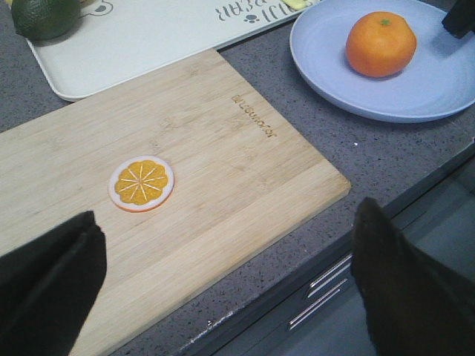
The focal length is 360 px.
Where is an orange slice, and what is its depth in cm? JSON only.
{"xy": [141, 183], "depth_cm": 32.5}
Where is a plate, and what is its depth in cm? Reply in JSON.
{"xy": [434, 88], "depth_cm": 41.2}
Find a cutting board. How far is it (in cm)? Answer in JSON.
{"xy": [251, 179], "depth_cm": 33.4}
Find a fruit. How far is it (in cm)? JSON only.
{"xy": [38, 18], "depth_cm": 42.9}
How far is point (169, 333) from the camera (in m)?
0.270
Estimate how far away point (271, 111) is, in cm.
37.8
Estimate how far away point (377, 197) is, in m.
0.336
